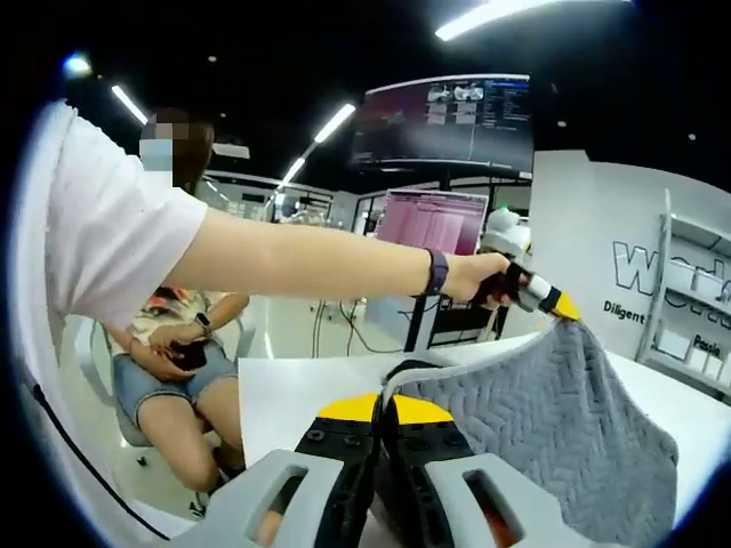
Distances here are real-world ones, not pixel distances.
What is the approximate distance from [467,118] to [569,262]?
76.90 inches

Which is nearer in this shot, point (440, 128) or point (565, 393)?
point (565, 393)

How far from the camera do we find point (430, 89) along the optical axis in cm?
59.6

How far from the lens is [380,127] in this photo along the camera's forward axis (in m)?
0.71

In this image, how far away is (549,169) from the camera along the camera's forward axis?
6.212 ft

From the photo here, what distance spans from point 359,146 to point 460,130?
1.196 ft

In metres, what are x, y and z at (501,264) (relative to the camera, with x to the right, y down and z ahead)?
(0.178, -0.030, 0.325)

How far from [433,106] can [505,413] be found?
31.52 inches

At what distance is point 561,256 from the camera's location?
183.2cm

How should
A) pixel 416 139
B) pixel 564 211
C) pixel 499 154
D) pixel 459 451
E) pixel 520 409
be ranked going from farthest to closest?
pixel 564 211, pixel 416 139, pixel 499 154, pixel 520 409, pixel 459 451

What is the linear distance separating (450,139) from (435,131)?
5.9 centimetres

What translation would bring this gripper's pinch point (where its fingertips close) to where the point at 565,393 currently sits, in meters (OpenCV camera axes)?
(0.194, 0.065, 0.063)

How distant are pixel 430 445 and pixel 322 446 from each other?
0.04 meters

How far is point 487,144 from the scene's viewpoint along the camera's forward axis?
20.58 inches

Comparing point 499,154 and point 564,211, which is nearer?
point 499,154

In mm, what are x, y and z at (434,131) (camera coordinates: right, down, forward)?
(160, -458, 608)

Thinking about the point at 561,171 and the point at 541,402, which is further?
the point at 561,171

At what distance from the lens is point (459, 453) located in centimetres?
6.7

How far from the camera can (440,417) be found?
0.291 ft

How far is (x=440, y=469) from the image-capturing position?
0.203 ft

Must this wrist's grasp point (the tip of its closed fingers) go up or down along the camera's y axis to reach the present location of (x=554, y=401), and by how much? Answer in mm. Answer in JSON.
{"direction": "down", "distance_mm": 70}

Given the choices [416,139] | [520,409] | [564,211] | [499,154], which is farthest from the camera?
[564,211]

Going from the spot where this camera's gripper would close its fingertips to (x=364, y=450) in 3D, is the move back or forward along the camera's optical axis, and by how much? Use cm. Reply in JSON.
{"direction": "back", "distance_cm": 5.7}

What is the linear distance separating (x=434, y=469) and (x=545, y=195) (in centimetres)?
272.7

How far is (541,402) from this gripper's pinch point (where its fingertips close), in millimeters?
181

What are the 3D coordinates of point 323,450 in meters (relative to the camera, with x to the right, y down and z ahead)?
(-0.020, 0.059, 0.070)

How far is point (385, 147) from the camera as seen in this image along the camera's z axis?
0.70 metres
